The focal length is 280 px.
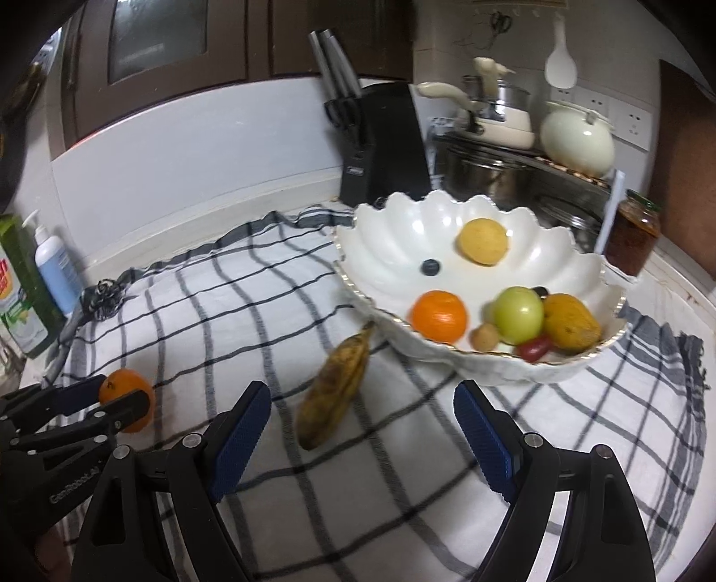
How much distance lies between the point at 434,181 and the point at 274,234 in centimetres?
38.8

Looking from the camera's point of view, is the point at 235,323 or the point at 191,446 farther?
the point at 235,323

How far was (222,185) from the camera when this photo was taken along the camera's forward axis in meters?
0.387

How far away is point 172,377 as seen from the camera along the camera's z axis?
0.648 feet

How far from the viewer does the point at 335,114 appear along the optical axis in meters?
0.362

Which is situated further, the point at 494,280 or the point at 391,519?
the point at 494,280

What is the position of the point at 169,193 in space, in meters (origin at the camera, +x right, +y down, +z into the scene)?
(-0.310, -0.185, 0.337)

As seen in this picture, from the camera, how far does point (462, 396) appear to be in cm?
10.5

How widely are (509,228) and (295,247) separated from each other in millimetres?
287

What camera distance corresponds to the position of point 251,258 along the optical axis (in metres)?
0.341

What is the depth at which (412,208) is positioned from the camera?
1.066 ft

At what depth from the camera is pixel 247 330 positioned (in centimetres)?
24.3

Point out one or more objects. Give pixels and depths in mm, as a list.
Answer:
- cloth [224, 305]: 271 mm
- bowl [403, 224]: 319 mm
- banana [336, 394]: 168 mm

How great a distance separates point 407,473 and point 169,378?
208mm

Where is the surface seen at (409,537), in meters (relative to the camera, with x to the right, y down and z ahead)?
(0.027, 0.130, 0.114)

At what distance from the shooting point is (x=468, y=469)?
0.144m

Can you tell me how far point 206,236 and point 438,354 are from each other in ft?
1.361

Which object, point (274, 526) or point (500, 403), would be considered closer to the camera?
point (274, 526)
